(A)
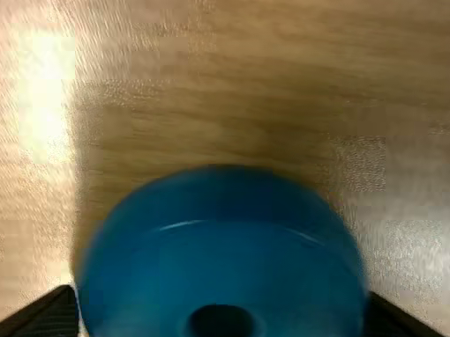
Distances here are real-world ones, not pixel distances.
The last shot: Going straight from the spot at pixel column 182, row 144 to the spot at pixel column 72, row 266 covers five centimetres.
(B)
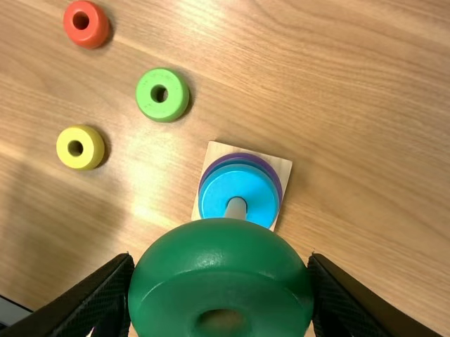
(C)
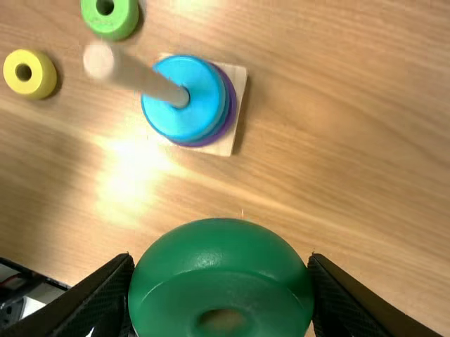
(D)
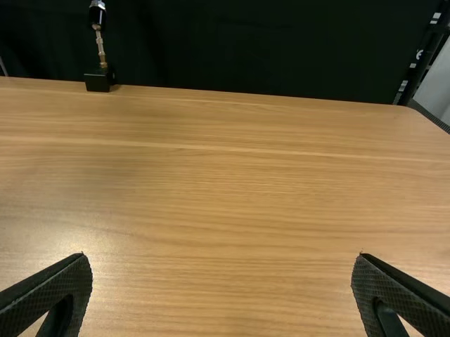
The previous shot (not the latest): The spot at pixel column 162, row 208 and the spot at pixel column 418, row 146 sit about twenty-six centimetres from each other.
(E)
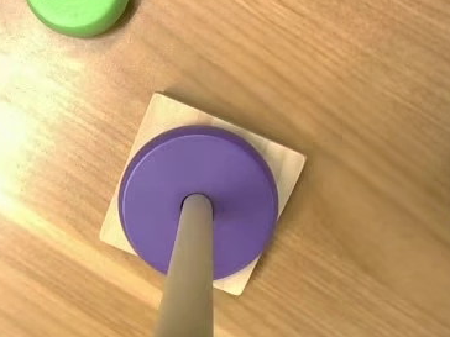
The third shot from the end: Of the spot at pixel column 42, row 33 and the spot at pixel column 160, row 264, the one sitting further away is the spot at pixel column 42, row 33.
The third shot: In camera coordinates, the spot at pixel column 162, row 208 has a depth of thirty centimetres.
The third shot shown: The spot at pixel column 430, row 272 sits twenty-eight centimetres from the camera.
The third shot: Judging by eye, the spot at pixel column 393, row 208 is twenty-seven centimetres from the camera.
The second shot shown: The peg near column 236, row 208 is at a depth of nineteen centimetres.
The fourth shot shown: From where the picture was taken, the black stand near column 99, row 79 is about fifty-four centimetres away.
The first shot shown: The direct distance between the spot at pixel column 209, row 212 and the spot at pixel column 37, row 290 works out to seven centimetres.
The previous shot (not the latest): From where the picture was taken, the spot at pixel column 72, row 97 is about fifty-two centimetres away.
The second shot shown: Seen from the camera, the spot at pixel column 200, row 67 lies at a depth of twenty-eight centimetres.
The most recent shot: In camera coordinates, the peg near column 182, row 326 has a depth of ten centimetres.
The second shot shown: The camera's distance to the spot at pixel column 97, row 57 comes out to twenty-nine centimetres.
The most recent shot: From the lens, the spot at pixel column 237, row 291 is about twenty-six centimetres away.
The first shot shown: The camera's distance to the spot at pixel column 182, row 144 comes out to seven centimetres.
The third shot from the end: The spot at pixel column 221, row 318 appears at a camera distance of eight centimetres.
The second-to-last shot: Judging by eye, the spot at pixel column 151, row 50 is seventy-four centimetres from the camera.
